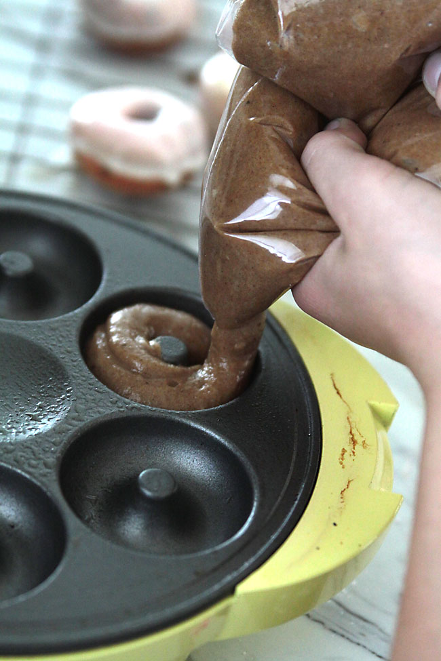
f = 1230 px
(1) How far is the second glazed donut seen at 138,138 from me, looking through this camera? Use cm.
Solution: about 61.6 cm
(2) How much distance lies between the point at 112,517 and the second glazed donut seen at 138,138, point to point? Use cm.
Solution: about 26.0 cm
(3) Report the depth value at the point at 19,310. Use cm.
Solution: about 50.0 cm
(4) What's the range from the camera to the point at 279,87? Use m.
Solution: about 0.386 m
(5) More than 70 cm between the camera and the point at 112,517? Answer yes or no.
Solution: no
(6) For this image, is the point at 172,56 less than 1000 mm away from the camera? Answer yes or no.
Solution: yes
